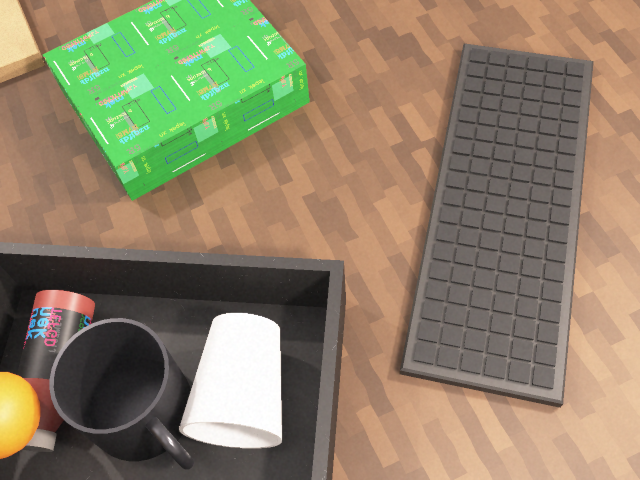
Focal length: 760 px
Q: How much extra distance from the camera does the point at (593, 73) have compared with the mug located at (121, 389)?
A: The point at (593, 73) is more remote from the camera than the mug located at (121, 389) by 0.140 m.
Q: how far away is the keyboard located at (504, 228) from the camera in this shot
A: The distance between the camera and the keyboard located at (504, 228) comes out to 0.671 m.
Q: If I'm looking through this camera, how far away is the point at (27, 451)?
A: The distance between the camera and the point at (27, 451) comes out to 0.610 m.
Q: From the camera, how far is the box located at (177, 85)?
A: The image puts the box located at (177, 85) at a depth of 0.712 m.
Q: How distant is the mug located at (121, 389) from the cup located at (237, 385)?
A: The estimated distance from the mug located at (121, 389) to the cup located at (237, 385) is 0.130 m.
